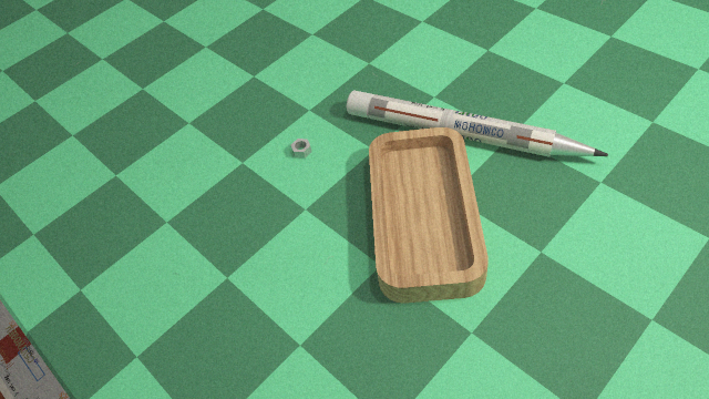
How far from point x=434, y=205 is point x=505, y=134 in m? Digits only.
0.05
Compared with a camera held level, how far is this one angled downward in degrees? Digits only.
51
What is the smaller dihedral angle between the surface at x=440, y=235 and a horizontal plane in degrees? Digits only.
0
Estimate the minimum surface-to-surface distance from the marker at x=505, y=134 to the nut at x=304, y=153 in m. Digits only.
0.03
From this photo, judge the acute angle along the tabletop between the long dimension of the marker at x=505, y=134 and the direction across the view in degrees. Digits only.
23
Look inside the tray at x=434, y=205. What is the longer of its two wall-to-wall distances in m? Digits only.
0.08
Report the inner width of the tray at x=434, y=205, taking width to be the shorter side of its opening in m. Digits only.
0.04
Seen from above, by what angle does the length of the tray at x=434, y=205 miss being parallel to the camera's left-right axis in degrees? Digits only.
88
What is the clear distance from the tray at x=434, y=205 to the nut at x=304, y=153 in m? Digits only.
0.03
